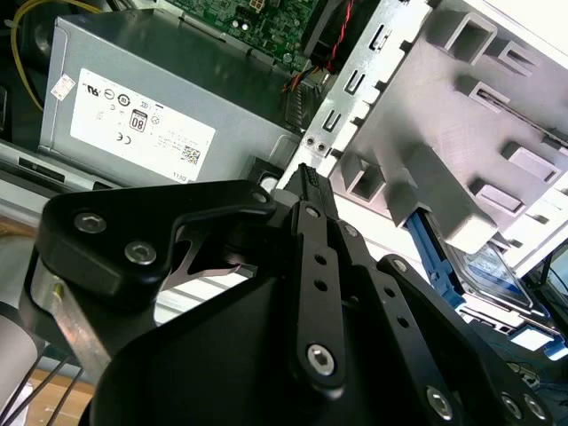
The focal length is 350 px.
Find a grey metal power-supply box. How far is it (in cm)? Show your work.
Position in the image: (154, 102)
Edges: (46, 97), (281, 97)
Apparent span = 281 - 46 = 235 px
Actual span ≈ 14.2 cm
Distance from the camera = focal length * actual span / apparent span = 350 * 14.2 / 235 = 21.1 cm
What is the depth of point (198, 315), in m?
0.070
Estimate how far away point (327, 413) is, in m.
0.061
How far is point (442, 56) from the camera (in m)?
0.314
